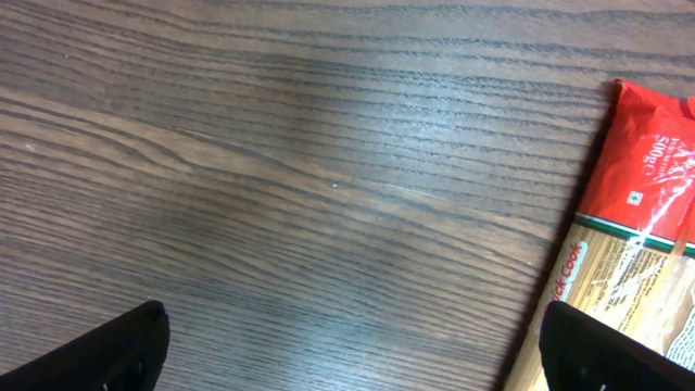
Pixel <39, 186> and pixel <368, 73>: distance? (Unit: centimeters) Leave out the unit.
17.1
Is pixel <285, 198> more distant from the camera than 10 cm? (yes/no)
Yes
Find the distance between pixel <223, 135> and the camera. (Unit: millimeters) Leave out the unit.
171
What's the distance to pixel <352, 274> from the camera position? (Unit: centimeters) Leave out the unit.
18.4
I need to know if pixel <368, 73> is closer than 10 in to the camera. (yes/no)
Yes
